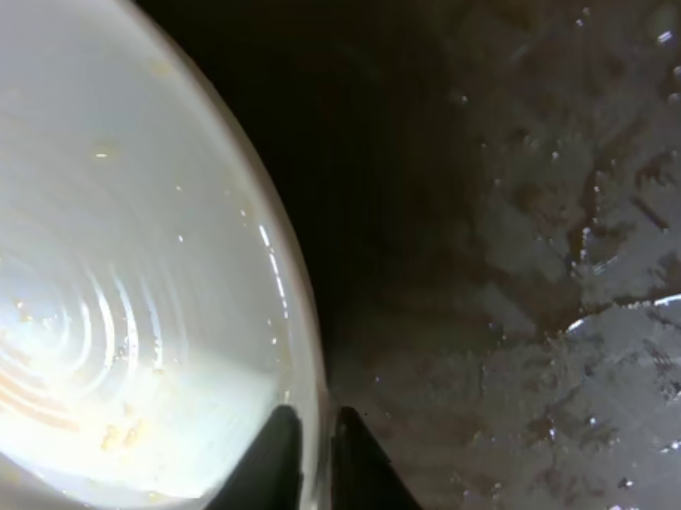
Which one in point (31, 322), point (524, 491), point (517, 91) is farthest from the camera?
point (31, 322)

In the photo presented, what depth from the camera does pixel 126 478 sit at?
0.143 m

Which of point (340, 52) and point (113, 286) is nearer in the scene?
point (340, 52)

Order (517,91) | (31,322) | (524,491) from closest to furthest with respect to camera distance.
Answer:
(517,91), (524,491), (31,322)

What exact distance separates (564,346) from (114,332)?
105 mm

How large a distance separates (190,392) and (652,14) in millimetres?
120

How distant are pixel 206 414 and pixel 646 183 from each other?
108mm

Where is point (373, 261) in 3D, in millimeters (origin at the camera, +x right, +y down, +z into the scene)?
(6, 1, 96)

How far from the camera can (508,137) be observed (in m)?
0.081

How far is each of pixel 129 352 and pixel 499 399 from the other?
0.091 metres

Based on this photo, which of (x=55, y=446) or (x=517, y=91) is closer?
(x=517, y=91)

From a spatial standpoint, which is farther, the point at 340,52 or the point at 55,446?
the point at 55,446

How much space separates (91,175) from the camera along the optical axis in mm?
106

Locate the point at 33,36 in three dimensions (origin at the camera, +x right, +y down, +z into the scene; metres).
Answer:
(-0.065, -0.046, 0.097)

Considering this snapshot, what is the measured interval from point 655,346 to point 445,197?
45 millimetres

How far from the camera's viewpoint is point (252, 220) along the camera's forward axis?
9.8 cm

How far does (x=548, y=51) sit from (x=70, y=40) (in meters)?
0.090

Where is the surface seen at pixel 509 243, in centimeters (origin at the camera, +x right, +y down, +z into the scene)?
(3.0, -0.2, 8.7)

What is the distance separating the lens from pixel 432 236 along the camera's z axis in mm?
91

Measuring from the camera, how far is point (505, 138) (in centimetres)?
8.1

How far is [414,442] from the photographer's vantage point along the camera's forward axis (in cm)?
10.9

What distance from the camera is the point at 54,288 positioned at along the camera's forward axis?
124 mm

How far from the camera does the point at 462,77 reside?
0.260 ft
